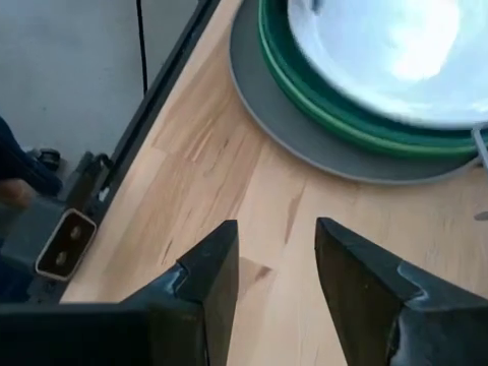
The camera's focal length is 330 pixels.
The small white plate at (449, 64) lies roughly 0.26 m from the fingertips.
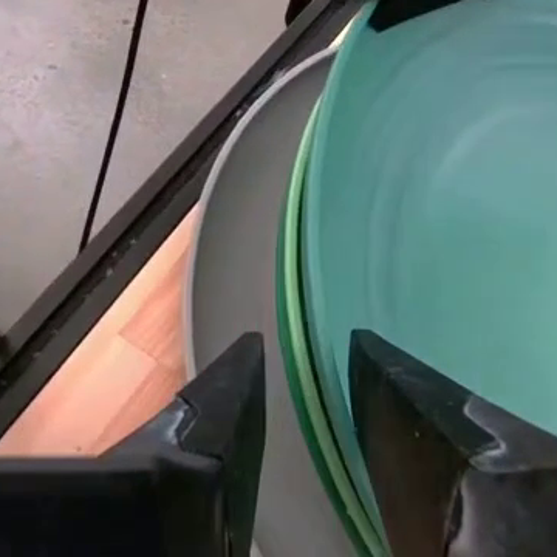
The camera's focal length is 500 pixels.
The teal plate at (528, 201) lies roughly 0.10 m from the fingertips.
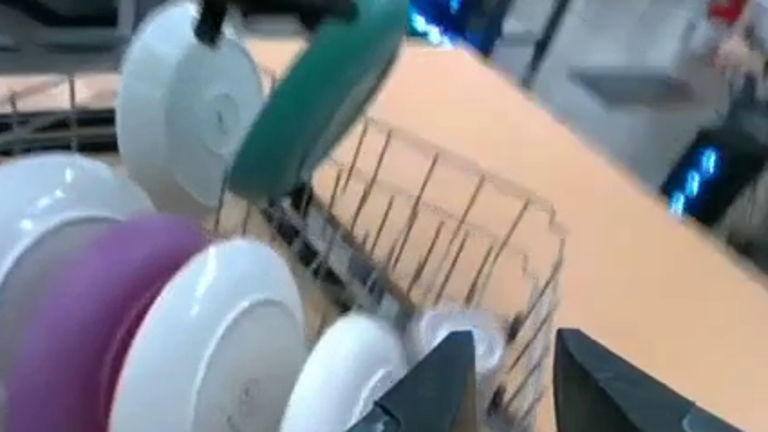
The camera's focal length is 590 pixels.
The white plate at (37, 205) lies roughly 0.37 m from the fingertips.
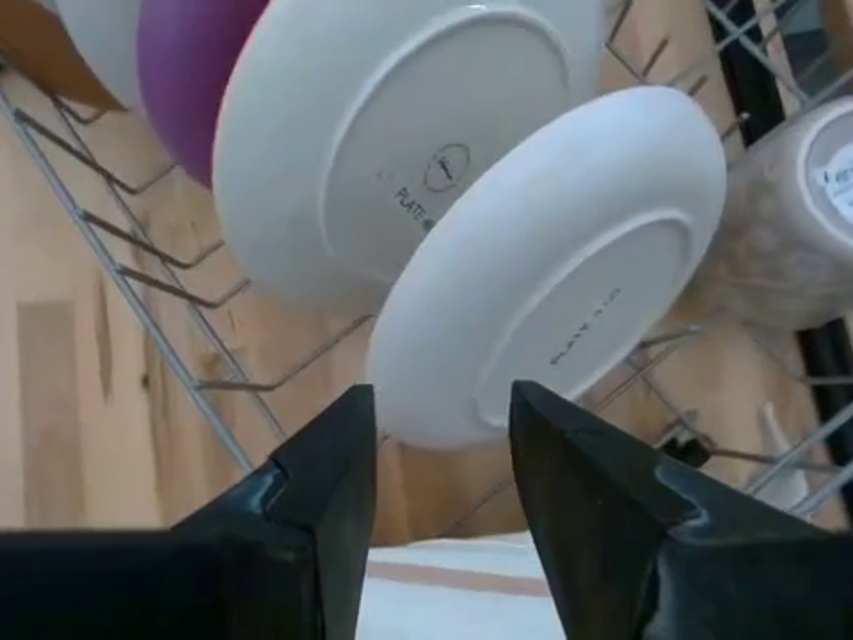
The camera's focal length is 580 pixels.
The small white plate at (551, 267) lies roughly 0.11 m from the fingertips.
